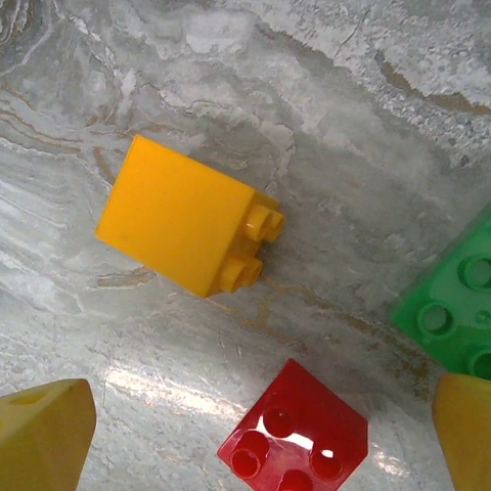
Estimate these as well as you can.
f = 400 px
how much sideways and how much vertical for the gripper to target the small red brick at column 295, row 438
right by 0.9 cm, then down by 2.4 cm
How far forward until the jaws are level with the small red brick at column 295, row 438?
0.8 cm
